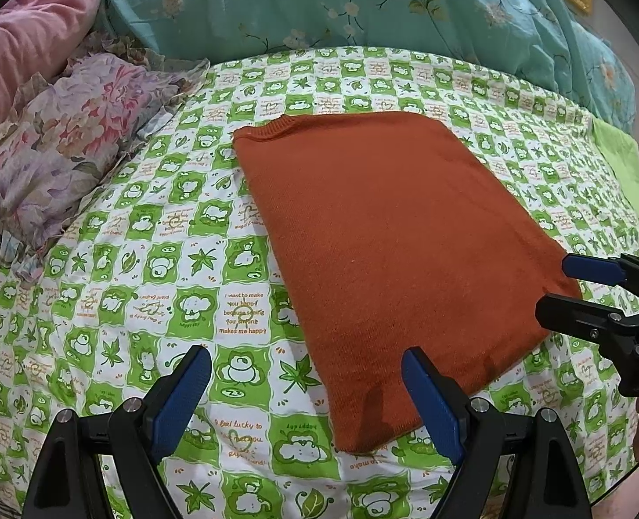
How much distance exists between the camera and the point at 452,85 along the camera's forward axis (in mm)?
355

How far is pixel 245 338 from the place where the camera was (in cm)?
17.4

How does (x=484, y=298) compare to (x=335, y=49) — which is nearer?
(x=484, y=298)

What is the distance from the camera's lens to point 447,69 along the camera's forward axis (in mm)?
342

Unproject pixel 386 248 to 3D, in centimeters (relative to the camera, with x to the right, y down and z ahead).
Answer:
(4.4, -0.8, 17.6)

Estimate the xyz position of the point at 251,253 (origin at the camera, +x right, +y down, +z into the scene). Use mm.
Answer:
(-55, -5, 215)

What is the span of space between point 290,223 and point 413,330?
0.109 meters

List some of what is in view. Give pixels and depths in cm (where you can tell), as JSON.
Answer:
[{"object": "floral pillow", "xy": [65, 155]}, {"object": "teal floral quilt", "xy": [399, 14]}, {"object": "orange knit garment", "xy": [391, 252], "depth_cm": 17.3}, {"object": "light green cloth", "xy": [622, 168]}]

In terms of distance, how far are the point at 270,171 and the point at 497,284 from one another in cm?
20.8

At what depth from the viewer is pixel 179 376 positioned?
0.079 m

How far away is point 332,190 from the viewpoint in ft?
0.689

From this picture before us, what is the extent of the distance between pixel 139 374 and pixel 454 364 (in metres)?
0.214

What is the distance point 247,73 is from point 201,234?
0.312 metres

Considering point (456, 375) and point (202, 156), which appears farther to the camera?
point (202, 156)

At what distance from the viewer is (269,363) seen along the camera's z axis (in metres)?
0.165

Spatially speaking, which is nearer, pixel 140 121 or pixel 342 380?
pixel 342 380

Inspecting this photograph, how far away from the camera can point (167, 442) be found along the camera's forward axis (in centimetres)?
5.8

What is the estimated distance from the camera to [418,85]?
34.2 centimetres
